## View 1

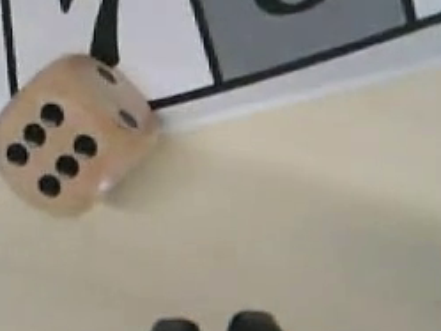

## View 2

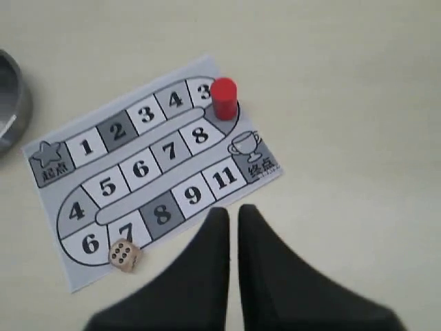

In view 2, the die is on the left.
